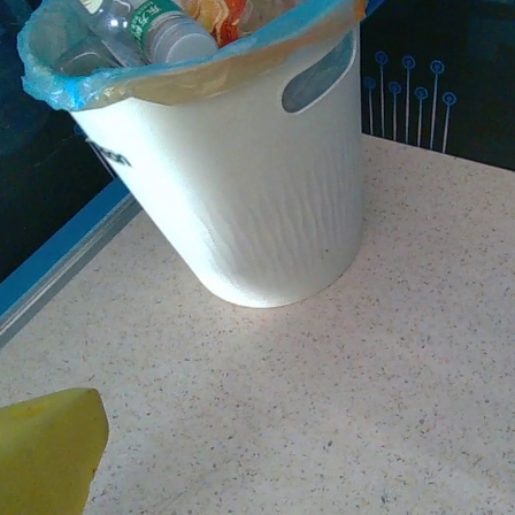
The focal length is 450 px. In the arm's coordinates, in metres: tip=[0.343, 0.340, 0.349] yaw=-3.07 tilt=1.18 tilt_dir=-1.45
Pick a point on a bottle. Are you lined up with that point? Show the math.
Bottle: at (128, 6)
Spot straight below the gripper: below the image
Gap right in the image ≈ -0.131 m
Gap up in the image ≈ 0.281 m
Image right, in the arm's axes = (cos(yaw), sin(yaw)) = (cos(-3.07), sin(-3.07)) = (-0.997, -0.072)
Image up, in the arm's axes = (-sin(yaw), cos(yaw)) = (0.072, -0.997)
Move = gap right * image right + gap up * image up = -0.131 * (-0.997, -0.072) + 0.281 * (0.072, -0.997) = (0.151, -0.271) m
Goal = tip + move = (0.343, 0.340) + (0.151, -0.271) = (0.494, 0.069) m
Length of the move = sqrt(0.151^2 + (-0.271)^2) = 0.310 m
Lined up (within 0.02 m)? 0.310 >= 0.02, so no
